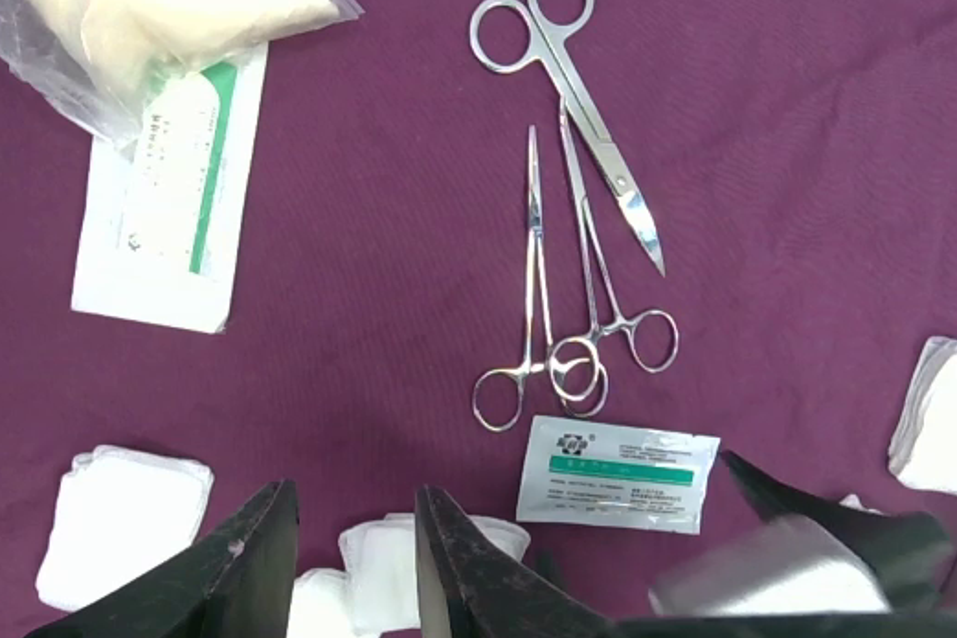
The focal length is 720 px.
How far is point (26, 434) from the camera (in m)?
0.286
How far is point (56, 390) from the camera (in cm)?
28.4
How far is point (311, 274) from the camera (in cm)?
29.1
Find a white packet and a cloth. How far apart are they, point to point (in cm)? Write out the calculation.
White packet: at (590, 473), depth ≈ 32.9 cm
Cloth: at (783, 105), depth ≈ 30.5 cm
Difference in the image plane ≈ 17.7 cm
Depth difference = 32.9 - 30.5 = 2.4 cm
Distance = √(difference in the image plane² + depth difference²) = √(17.7² + 2.4²) = 17.9 cm
